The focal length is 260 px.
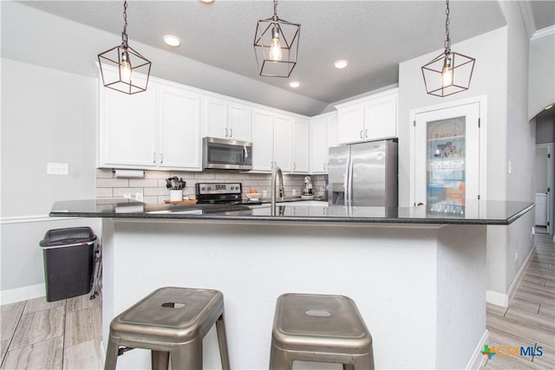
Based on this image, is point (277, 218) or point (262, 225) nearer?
point (277, 218)

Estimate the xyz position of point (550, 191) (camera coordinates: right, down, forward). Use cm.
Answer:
(587, 15, 563)

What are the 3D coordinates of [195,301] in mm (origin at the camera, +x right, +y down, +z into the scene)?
(-339, 484, 1080)

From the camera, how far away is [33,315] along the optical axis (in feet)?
7.73

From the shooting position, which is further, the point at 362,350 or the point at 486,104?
the point at 486,104

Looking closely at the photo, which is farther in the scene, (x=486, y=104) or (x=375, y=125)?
(x=375, y=125)

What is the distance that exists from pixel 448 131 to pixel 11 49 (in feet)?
15.1

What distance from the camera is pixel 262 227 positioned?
135cm

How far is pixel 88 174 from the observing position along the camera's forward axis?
3.08 m

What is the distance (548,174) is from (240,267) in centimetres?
750

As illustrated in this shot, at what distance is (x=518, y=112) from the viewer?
2.98 metres

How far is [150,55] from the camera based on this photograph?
9.83 feet

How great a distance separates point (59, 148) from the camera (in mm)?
2912

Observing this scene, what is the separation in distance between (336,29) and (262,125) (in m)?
1.91

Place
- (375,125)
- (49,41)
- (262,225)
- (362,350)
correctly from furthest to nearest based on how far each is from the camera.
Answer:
(375,125)
(49,41)
(262,225)
(362,350)

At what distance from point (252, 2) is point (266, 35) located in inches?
23.4

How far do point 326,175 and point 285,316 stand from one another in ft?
13.4

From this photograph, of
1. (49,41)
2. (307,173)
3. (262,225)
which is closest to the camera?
(262,225)

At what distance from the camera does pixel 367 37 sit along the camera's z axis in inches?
107

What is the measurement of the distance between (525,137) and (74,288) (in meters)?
5.60

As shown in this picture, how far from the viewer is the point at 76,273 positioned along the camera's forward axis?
2713 millimetres

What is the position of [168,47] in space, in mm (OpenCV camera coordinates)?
(-1218, -1543, 2924)

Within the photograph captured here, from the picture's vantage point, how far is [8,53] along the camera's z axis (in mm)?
2582
